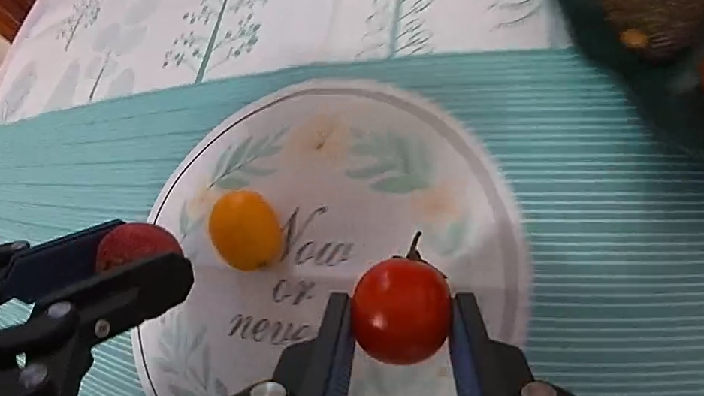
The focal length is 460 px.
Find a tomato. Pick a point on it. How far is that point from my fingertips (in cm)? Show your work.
Where the fingertips would meet: at (404, 312), depth ≈ 12.9 cm
Tomato: at (403, 320), depth ≈ 11.1 cm
Forward = object depth - fingertip depth = 11.1 - 12.9 = -1.8 cm
Right of the fingertips ≈ -0.1 cm
Down from the fingertips ≈ -0.3 cm
Total distance = √(forward² + right² + down²) = √((-1.8)² + (-0.1)² + (-0.3)²) = 1.8 cm
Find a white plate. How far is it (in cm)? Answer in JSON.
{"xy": [473, 149], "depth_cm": 19.3}
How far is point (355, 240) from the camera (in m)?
0.193
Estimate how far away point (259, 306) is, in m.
0.194
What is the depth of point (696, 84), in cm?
16.0
